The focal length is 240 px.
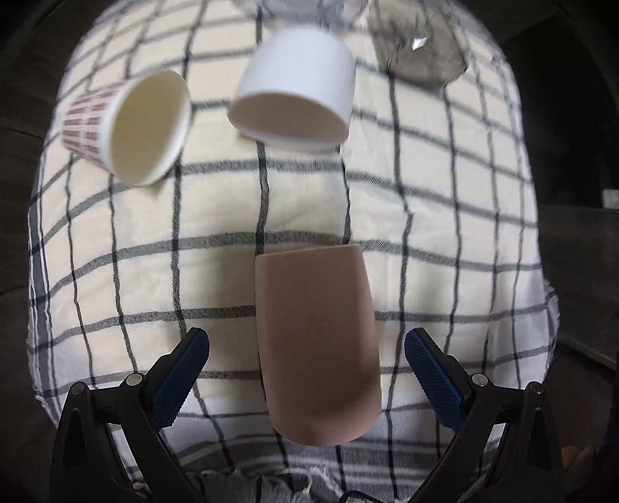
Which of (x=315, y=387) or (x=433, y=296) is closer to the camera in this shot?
(x=315, y=387)

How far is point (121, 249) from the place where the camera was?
137mm

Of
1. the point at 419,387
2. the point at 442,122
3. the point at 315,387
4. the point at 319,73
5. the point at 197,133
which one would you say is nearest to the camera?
the point at 319,73

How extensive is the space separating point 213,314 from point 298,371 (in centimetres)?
7.6

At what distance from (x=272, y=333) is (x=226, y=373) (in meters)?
0.082

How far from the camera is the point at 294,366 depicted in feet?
0.370

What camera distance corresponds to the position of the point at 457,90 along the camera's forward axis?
0.496 ft

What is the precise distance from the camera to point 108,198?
0.424 ft

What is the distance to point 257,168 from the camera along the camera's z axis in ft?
0.474

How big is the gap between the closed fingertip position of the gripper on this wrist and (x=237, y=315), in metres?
0.054

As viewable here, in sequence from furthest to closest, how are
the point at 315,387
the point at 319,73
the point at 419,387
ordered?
the point at 419,387, the point at 315,387, the point at 319,73

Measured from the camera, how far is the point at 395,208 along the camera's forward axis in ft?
0.528

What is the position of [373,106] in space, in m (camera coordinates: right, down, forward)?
(0.051, -0.119, 0.148)

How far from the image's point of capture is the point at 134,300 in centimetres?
14.4

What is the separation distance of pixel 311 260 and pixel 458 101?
0.213m

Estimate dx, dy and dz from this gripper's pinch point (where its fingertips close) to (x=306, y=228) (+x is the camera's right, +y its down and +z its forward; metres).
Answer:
(0.000, -0.057, 0.024)

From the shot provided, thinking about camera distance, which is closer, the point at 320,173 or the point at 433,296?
the point at 320,173

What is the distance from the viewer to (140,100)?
0.079 metres

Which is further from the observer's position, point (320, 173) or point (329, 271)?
point (320, 173)

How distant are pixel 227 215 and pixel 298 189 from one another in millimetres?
50

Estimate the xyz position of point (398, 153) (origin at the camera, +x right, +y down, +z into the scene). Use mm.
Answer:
(69, -82, 156)

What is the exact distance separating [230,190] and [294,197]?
0.139 feet

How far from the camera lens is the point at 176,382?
7.2 cm

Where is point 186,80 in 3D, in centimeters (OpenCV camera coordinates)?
(-9.2, -14.0, 12.4)

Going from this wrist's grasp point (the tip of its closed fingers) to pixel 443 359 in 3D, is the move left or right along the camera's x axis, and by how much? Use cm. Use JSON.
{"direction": "right", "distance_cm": 5.5}

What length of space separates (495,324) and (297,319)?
0.229 metres

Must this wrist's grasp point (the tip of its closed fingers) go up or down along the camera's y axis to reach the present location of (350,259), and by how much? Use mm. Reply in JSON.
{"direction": "up", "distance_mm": 37}
